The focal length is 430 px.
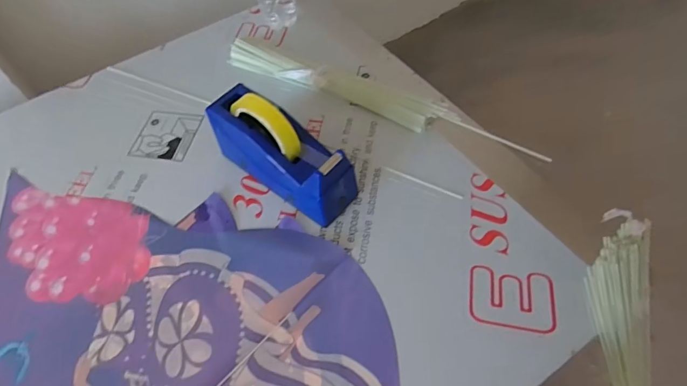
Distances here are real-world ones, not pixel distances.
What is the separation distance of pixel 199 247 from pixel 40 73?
0.764 meters

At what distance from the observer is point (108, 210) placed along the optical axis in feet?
1.962

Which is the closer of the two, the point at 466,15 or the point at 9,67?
the point at 9,67

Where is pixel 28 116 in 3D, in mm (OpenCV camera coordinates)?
(-501, -122, 682)

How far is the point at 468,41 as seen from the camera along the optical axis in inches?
55.20

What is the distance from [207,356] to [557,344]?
0.379 metres

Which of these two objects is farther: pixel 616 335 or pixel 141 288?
pixel 141 288

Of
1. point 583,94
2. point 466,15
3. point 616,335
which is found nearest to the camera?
point 616,335

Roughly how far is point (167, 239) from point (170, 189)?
79 mm

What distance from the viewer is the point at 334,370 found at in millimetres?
454

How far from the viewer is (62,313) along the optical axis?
0.511 meters

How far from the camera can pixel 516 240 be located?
52.8 cm

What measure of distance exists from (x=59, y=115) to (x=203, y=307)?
0.433 meters

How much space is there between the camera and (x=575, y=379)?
2.708ft

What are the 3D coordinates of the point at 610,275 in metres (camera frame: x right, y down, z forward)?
(0.262, 0.081, 0.420)

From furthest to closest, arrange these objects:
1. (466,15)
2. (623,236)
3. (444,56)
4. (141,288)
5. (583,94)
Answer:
1. (466,15)
2. (444,56)
3. (583,94)
4. (141,288)
5. (623,236)

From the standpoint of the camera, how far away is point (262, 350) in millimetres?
470

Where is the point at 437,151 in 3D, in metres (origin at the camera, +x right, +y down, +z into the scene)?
(0.133, -0.060, 0.611)

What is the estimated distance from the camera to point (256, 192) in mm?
597

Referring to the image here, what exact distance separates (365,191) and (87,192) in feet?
1.313

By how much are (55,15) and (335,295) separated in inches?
38.33

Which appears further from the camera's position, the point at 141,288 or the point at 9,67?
the point at 9,67

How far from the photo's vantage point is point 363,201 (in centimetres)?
57.4
